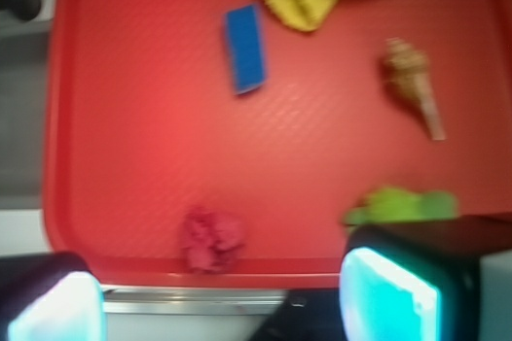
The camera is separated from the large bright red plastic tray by 26.3 cm.
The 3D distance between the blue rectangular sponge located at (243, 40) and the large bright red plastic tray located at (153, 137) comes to 10.6 cm.
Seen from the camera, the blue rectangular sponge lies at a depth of 25.0 cm.
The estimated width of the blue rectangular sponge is 2.6 cm.
